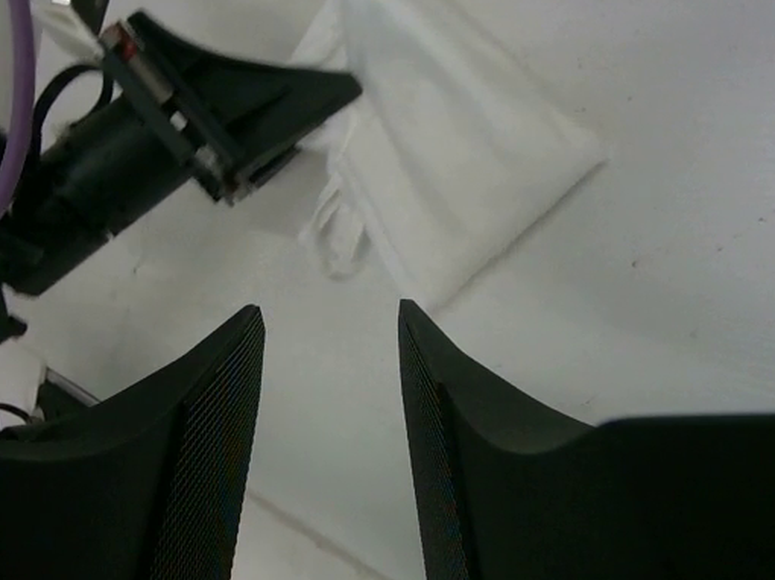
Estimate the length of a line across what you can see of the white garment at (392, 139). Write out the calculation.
True size ≈ 14.4 cm
Edges: (310, 224), (491, 38)
Apparent size = √((491 − 310)² + (224 − 38)²) = 260 px
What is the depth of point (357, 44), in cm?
34.1
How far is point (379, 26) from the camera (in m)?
0.331
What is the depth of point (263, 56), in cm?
40.2
